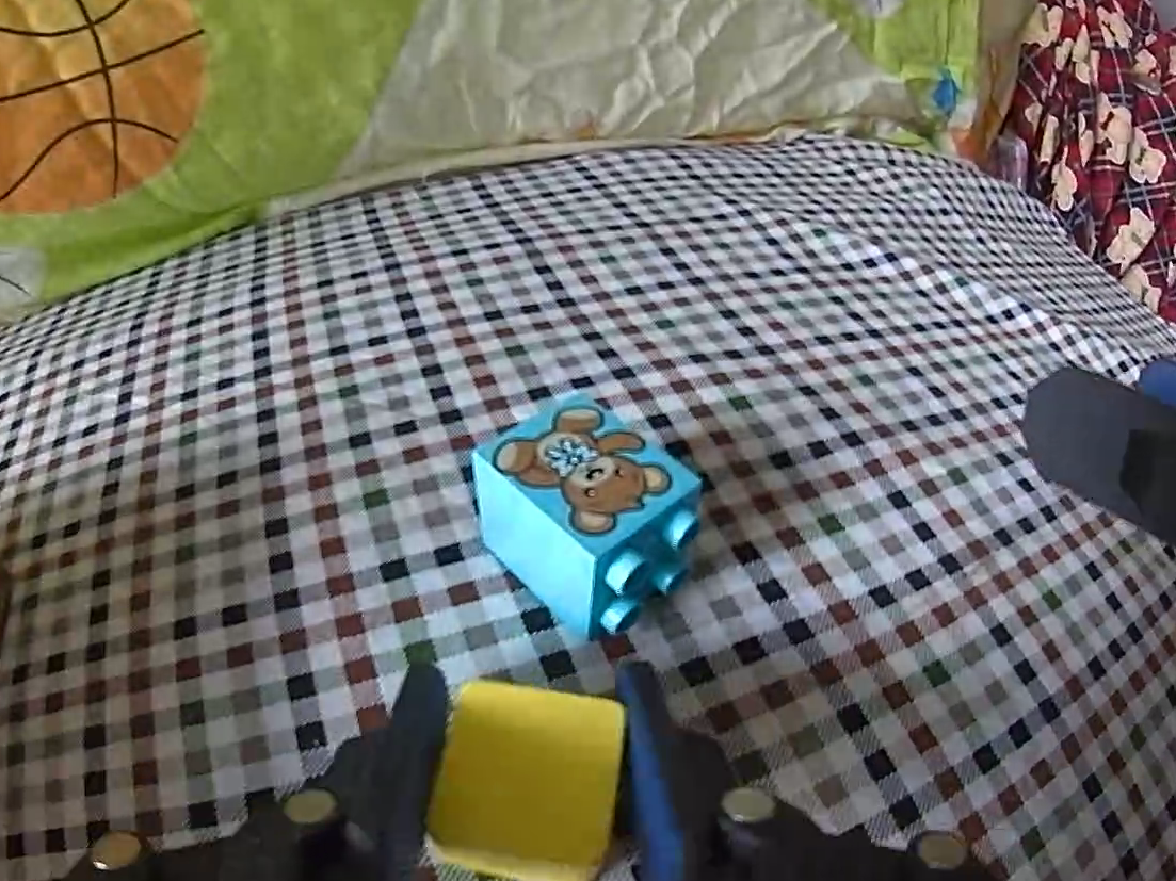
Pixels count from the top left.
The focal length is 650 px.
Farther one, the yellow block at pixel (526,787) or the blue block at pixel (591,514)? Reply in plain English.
Depth comparison of the yellow block at pixel (526,787) and the blue block at pixel (591,514): the farther is the blue block.
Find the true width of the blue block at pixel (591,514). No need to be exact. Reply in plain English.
The true width of the blue block at pixel (591,514) is 49 mm.
